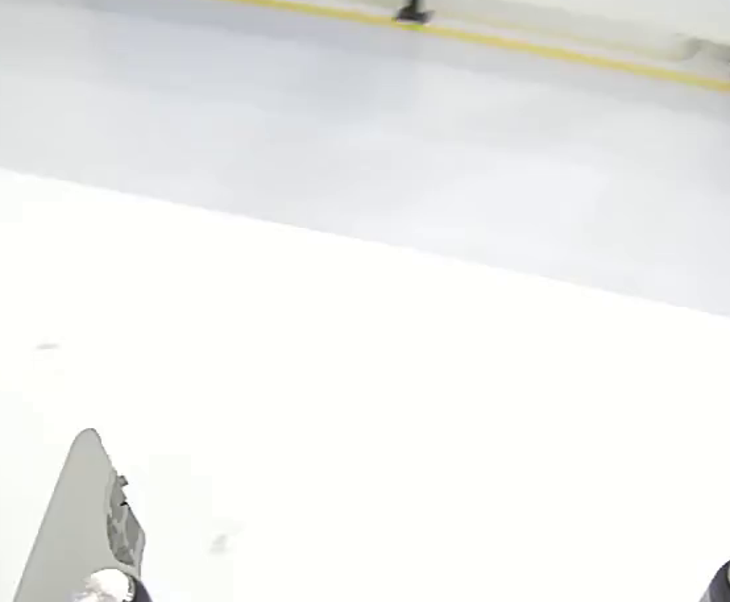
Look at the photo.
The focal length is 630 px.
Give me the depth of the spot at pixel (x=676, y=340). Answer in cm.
The depth of the spot at pixel (x=676, y=340) is 37.2 centimeters.

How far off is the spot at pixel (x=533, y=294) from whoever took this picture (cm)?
The camera sees the spot at pixel (x=533, y=294) at a depth of 39.7 centimeters.

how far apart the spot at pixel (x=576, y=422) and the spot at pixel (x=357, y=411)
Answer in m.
The direct distance between the spot at pixel (x=576, y=422) and the spot at pixel (x=357, y=411) works out to 0.114 meters.

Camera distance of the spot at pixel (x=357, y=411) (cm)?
In camera coordinates, the spot at pixel (x=357, y=411) has a depth of 31.7 centimeters.

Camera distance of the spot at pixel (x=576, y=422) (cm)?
From the viewpoint of this photo, the spot at pixel (x=576, y=422) is 31.8 centimeters away.

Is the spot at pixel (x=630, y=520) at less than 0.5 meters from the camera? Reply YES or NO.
YES

